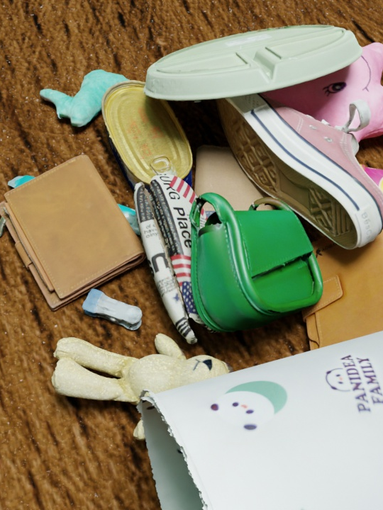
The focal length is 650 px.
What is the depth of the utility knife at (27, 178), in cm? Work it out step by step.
Edge pixels: (9, 180), (139, 229)
Real span across the line of sight ≈ 14.4 cm
Span in pixels = √((139 − 9)² + (229 − 180)²) = 139 px
Depth = focal length × real span / span in pixels = 650 × 14.4 / 139 = 67.3 cm
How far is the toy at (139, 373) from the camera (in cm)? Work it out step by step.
Edge pixels: (51, 375), (229, 368)
Real span across the line of sight ≈ 15.3 cm
Span in pixels = √((229 − 51)² + (375 − 368)²) = 178 px
Depth = focal length × real span / span in pixels = 650 × 15.3 / 178 = 55.9 cm
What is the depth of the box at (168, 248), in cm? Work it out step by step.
Edge pixels: (166, 173), (186, 342)
Real span across the line of sight ≈ 15.8 cm
Span in pixels = √((186 − 166)² + (342 − 173)²) = 170 px
Depth = focal length × real span / span in pixels = 650 × 15.8 / 170 = 60.4 cm
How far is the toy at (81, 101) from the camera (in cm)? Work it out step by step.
Edge pixels: (55, 107), (127, 80)
Real span across the line of sight ≈ 8.8 cm
Span in pixels = √((127 − 55)² + (107 − 80)²) = 77 px
Depth = focal length × real span / span in pixels = 650 × 8.8 / 77 = 74.3 cm
